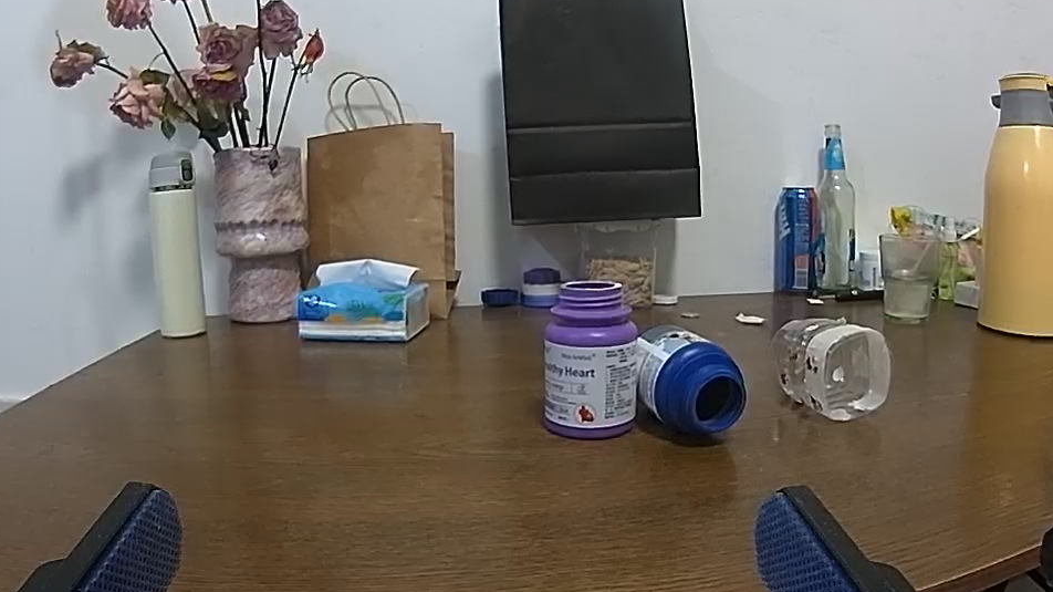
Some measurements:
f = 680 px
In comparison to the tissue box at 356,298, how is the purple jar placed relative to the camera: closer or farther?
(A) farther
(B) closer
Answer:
(B)
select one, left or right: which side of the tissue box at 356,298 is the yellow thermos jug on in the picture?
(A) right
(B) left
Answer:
(A)
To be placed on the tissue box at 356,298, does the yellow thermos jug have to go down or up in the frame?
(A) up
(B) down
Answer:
(B)
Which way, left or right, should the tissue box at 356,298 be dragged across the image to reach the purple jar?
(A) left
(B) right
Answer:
(B)
